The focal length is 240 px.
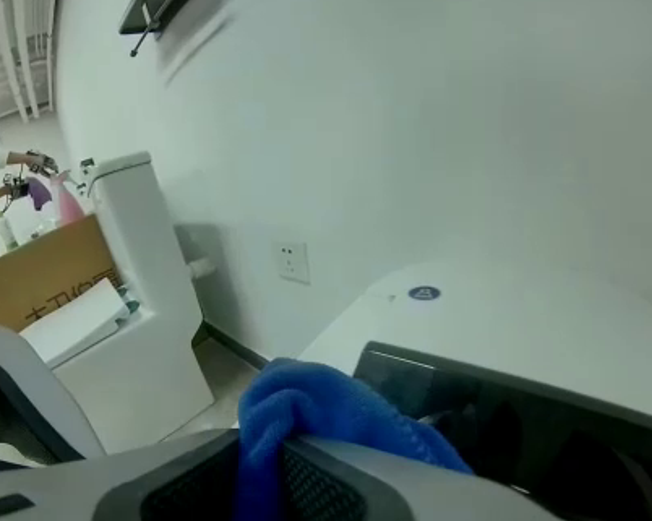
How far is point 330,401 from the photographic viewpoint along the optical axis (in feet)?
0.31

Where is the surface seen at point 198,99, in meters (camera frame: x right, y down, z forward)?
(-0.260, -0.380, 0.477)

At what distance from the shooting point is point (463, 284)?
0.597ft

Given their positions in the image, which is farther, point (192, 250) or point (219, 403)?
point (192, 250)

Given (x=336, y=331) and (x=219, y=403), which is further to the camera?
(x=219, y=403)

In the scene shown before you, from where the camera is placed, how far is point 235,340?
80.1cm

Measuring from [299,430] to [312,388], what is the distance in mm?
19

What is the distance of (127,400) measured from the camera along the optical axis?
402 millimetres

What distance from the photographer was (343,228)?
0.40 m

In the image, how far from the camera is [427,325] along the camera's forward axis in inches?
5.70

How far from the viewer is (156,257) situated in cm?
45.3

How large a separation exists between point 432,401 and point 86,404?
67.5 centimetres

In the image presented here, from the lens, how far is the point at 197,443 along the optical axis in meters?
0.07

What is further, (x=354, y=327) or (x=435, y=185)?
(x=435, y=185)

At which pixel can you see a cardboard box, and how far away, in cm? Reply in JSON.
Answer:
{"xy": [46, 288], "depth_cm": 45.3}

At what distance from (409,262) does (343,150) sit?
181 mm

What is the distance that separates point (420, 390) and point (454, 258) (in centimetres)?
24.1

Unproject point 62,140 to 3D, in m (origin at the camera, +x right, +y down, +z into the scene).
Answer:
(-3.689, -2.121, 2.285)
